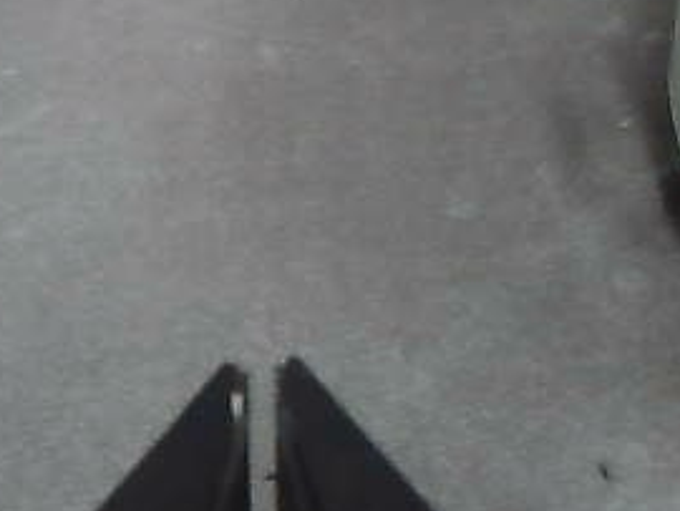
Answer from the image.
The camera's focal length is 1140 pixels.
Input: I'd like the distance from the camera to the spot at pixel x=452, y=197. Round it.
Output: Around 34 cm
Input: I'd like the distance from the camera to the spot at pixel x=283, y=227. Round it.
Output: Around 34 cm
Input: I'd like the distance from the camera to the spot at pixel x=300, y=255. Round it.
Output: Around 33 cm
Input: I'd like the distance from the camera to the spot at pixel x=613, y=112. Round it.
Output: Around 37 cm
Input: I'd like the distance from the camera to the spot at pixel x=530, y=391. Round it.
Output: Around 28 cm
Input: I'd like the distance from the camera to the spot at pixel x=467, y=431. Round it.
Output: Around 27 cm
